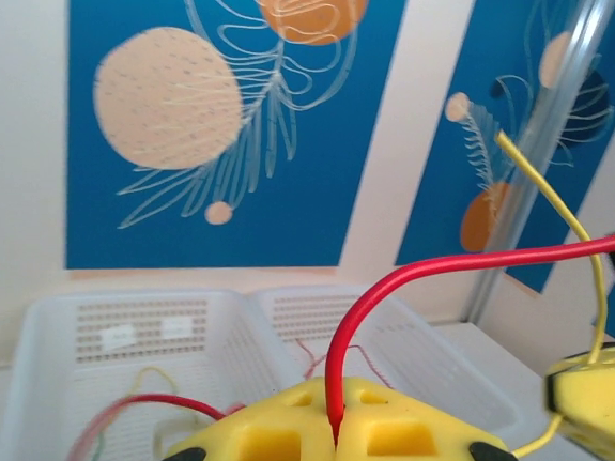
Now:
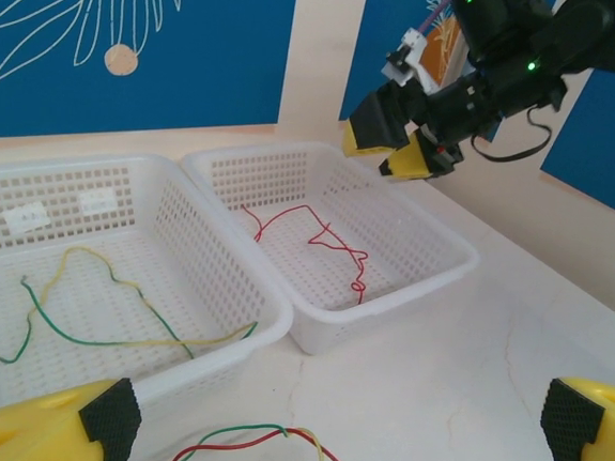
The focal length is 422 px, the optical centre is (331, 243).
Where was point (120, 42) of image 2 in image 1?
[221, 200]
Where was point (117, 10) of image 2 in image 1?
[223, 178]
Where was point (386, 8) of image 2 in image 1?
[440, 177]
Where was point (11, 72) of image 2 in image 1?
[137, 221]
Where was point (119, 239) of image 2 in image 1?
[188, 363]
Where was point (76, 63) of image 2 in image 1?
[185, 215]
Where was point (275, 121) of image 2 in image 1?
[336, 264]
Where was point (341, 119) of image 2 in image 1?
[397, 264]
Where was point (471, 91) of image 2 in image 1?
moved
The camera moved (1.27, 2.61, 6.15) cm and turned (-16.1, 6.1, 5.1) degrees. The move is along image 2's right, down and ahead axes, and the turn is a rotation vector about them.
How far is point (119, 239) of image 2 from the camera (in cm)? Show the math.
In image 1: (188, 363)
Lens distortion: small
Without the rotation = (188, 363) rotated by (16.1, -6.1, -5.1) degrees = (149, 258)
Parallax in x = 149 - 119 = 30 px
Pixels from centre = 149 - 331 = -182 px
Depth = (focal length × move right - pixels from centre × move ahead) / parallax = (422 × 1.27 - (-182) × 6.15) / 30 = (535.94 - (-1119.3)) / 30 = 1655.24 / 30 = 55.2 cm
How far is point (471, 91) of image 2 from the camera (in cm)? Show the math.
In image 1: it moved, so can't triangulate
Estimated depth ≈ 39.4 cm
